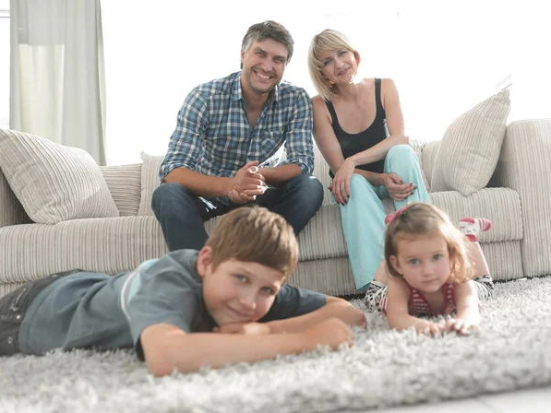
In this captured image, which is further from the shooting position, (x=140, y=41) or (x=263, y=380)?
(x=140, y=41)

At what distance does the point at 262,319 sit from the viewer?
127 cm

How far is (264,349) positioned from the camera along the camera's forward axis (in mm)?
1024

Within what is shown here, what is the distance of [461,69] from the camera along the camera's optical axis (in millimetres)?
4486

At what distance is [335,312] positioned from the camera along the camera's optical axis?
131cm

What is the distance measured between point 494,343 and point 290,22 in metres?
3.77

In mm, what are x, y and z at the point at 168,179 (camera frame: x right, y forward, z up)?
(-351, 1882, 89)

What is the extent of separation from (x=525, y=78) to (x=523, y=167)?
1.74m

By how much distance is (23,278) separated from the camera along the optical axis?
191cm

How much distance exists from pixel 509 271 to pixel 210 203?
110 cm

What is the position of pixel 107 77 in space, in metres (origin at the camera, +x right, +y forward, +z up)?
(-1.24, 4.25, 0.95)

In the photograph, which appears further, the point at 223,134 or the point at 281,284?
the point at 223,134

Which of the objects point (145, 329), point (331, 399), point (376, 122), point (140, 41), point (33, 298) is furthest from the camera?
point (140, 41)

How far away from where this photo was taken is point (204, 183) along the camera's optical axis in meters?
1.82

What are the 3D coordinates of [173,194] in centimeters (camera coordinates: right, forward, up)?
(-31, 177, 4)

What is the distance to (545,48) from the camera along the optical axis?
11.2 feet

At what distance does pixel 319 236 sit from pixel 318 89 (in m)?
0.61

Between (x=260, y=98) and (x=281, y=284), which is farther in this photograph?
(x=260, y=98)

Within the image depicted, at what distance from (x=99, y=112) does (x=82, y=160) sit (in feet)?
6.33

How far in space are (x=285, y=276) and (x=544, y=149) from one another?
4.73 feet

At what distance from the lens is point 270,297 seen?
1.10m

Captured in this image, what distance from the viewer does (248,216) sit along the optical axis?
1107 mm

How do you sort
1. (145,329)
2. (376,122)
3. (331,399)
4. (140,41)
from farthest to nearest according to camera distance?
(140,41)
(376,122)
(145,329)
(331,399)
